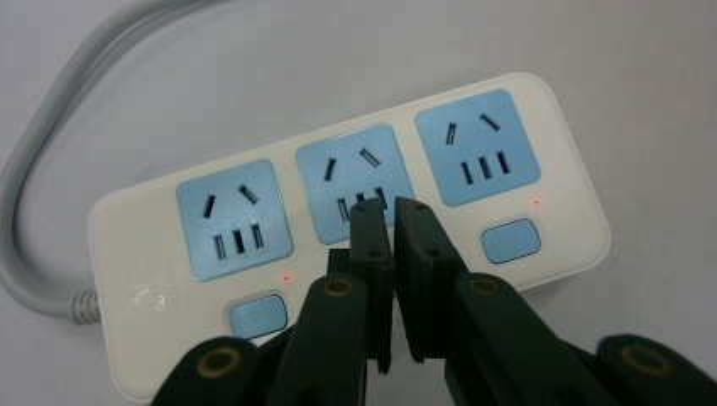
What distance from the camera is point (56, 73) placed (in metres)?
0.164

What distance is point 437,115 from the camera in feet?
0.405

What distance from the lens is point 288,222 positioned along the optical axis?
11.9 centimetres

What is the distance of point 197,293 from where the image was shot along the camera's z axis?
0.117 metres

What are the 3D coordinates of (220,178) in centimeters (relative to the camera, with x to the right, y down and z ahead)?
(-4.6, -0.8, 12.3)

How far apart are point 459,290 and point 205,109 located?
13.8 centimetres

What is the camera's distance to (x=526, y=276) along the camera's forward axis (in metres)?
0.115

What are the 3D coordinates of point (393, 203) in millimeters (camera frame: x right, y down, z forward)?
(11, 0, 119)

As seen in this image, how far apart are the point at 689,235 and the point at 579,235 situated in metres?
0.067

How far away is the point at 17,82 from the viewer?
16.4cm

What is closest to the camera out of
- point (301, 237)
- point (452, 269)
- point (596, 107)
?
point (452, 269)

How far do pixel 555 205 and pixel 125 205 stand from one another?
142 millimetres

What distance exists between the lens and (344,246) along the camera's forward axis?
0.385 feet

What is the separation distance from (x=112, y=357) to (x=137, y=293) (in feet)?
0.069

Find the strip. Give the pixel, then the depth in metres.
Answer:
[142,246], 0.120 metres

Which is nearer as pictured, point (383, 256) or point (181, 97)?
point (383, 256)

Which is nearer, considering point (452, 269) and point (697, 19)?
point (452, 269)

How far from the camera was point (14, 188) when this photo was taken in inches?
6.05
